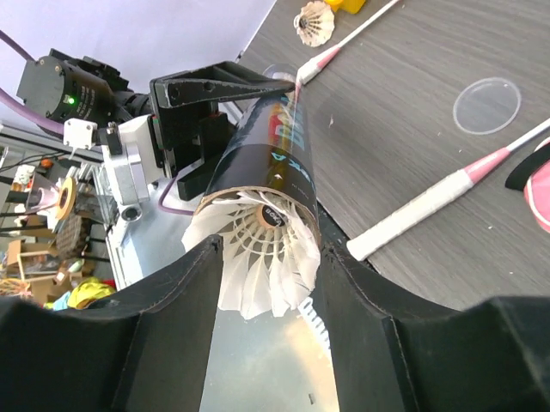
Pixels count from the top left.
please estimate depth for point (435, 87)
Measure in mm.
About 423 mm.

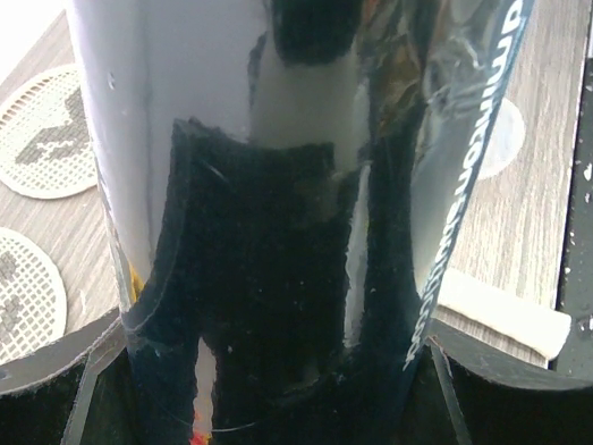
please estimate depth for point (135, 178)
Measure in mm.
About 63 mm.

